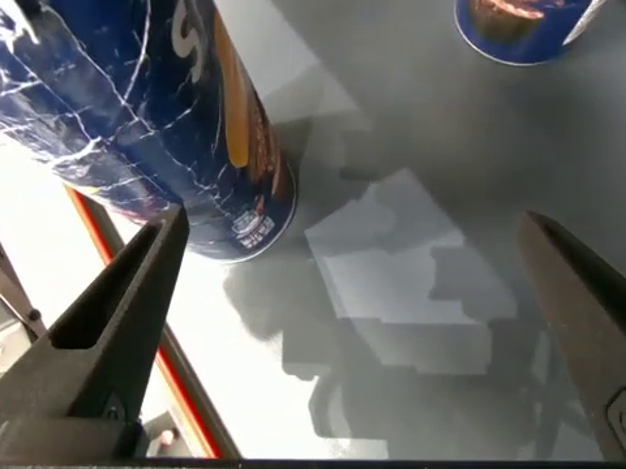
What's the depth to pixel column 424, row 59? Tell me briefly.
24.0 centimeters.

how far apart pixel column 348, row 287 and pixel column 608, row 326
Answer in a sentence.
I'd say 13.1 centimeters.

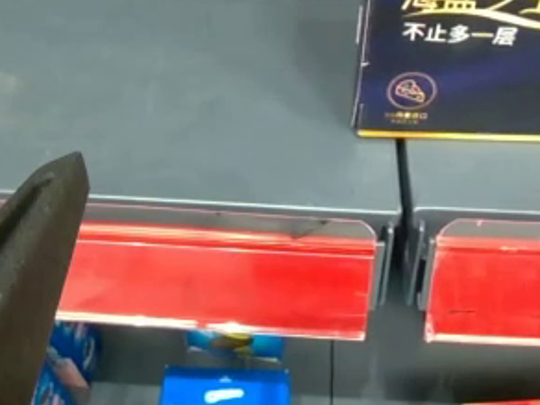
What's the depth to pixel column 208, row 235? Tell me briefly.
20.5 centimeters.

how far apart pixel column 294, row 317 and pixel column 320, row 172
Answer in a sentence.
I'd say 5.2 centimeters.

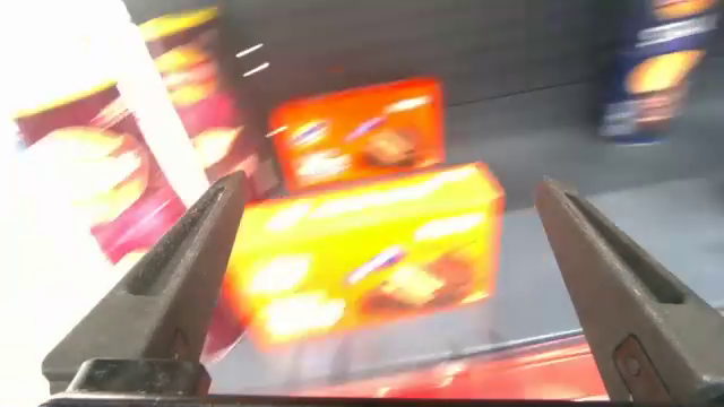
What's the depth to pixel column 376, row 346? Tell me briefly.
25.6 centimeters.

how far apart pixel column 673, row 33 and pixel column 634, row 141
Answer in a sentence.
I'd say 11.6 centimeters.

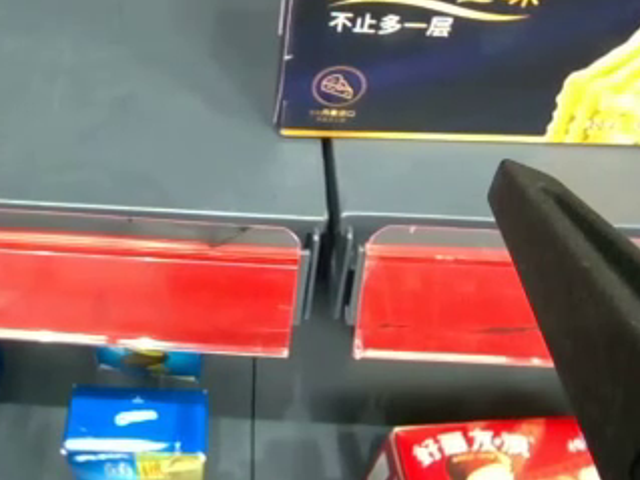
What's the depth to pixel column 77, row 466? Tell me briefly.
44.1 centimeters.

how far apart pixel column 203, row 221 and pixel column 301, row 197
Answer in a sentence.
I'd say 3.3 centimeters.

